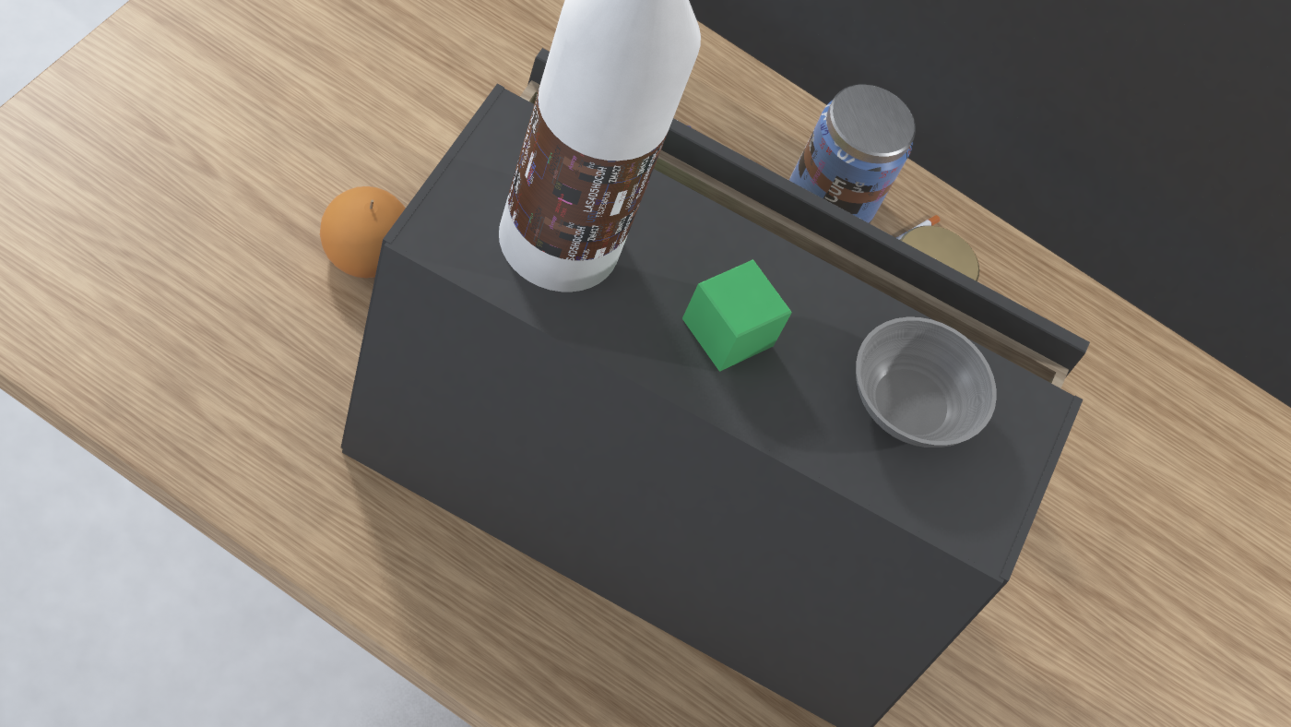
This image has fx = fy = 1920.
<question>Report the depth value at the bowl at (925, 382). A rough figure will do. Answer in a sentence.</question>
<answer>The estimated depth of the bowl at (925, 382) from the camera is 1.4 m.</answer>
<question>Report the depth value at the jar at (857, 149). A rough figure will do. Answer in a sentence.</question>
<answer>From the viewpoint of this photo, the jar at (857, 149) is 1.7 m away.</answer>
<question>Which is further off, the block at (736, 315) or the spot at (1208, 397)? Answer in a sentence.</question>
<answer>Between the block at (736, 315) and the spot at (1208, 397), the more distant from the lens is the spot at (1208, 397).</answer>
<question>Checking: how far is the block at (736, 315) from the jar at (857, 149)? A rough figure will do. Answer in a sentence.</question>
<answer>In the real scene, the block at (736, 315) and the jar at (857, 149) are separated by 0.5 m, point to point.</answer>
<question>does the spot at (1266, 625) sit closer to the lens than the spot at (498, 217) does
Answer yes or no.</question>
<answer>No.</answer>
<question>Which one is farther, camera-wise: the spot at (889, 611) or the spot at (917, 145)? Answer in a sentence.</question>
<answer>When the spot at (889, 611) and the spot at (917, 145) are compared by camera distance, the farther is the spot at (917, 145).</answer>
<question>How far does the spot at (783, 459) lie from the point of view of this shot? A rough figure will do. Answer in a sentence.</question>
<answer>The camera is separated from the spot at (783, 459) by 1.3 m.</answer>
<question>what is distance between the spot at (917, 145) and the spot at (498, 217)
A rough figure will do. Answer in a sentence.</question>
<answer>The distance from the spot at (917, 145) to the spot at (498, 217) is 0.8 m.</answer>
